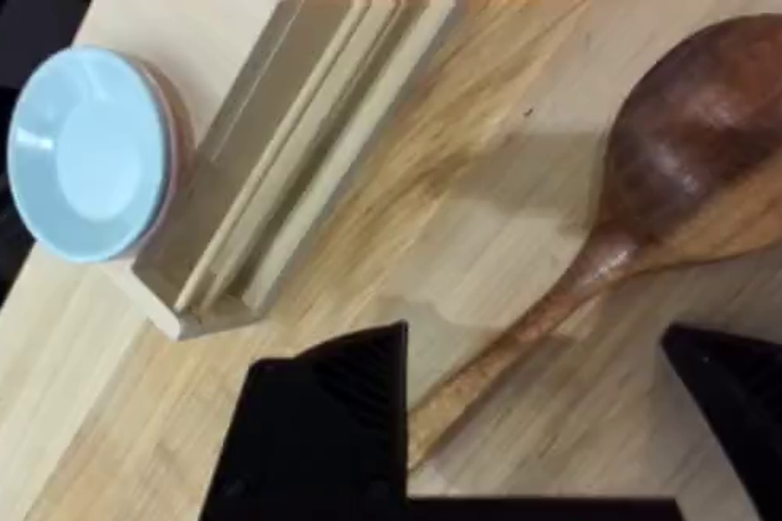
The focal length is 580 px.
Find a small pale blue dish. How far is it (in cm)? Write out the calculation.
Pixel: (89, 142)
Edges: (89, 48), (89, 260)
Size in pixels = 260 - 48 = 212 px
True size ≈ 7.7 cm
Depth = focal length * true size / size in pixels = 580 * 7.7 / 212 = 21.1 cm
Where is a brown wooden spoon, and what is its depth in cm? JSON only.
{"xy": [744, 128], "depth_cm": 18.4}
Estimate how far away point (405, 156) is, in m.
0.241
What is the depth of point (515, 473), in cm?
23.4
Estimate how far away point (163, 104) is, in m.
0.206
